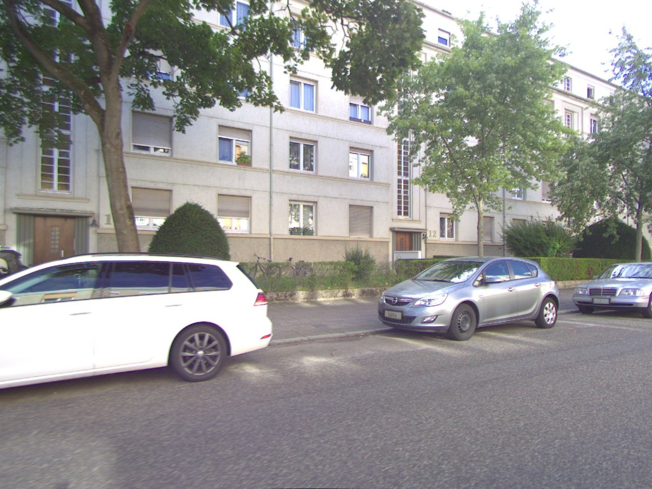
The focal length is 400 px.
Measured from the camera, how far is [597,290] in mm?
10744

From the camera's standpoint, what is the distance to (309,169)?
2039 centimetres

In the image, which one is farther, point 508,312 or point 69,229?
point 69,229

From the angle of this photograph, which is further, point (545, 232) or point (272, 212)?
point (545, 232)

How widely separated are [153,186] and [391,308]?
13103 millimetres

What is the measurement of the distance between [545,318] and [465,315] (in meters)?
2.47

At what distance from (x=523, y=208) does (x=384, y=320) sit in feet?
83.2

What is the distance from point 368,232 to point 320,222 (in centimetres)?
322

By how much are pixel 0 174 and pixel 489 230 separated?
26.7 meters

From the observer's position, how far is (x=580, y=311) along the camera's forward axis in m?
10.9

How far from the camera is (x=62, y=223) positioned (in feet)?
50.4

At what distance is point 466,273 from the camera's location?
765 centimetres

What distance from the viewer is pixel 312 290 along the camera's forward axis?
12.3 m

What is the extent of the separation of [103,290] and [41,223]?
45.1 feet

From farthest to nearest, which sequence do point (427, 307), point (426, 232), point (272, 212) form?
point (426, 232) → point (272, 212) → point (427, 307)

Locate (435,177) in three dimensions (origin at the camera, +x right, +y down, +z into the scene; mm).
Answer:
(4466, -2635, 16479)

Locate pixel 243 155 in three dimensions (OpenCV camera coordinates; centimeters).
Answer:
(-388, -401, 1866)

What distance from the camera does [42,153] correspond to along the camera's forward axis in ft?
55.4

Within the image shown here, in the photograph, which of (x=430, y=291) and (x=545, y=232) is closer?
(x=430, y=291)

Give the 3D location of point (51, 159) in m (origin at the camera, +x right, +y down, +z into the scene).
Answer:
(-10.47, -3.11, 15.04)

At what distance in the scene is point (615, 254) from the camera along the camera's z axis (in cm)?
2513

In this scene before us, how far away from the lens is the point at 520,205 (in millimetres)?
29539

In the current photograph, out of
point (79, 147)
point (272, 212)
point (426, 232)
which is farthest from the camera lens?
point (426, 232)
